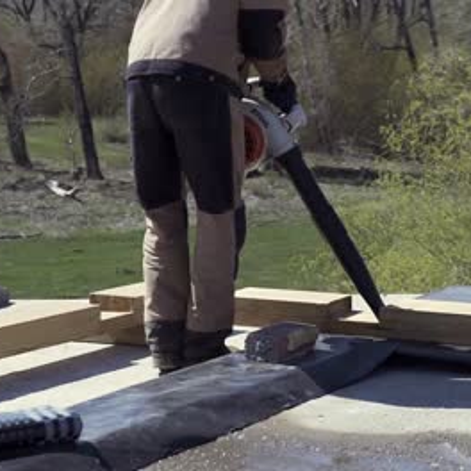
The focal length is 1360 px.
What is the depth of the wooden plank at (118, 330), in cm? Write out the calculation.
Edges: (85, 339), (144, 343)
True span ≈ 22.6 cm
Apparent span = √((144 - 85)² + (343 - 339)²) = 59 px
Depth = focal length · true span / apparent span = 1360 · 22.6 / 59 = 520.9 cm
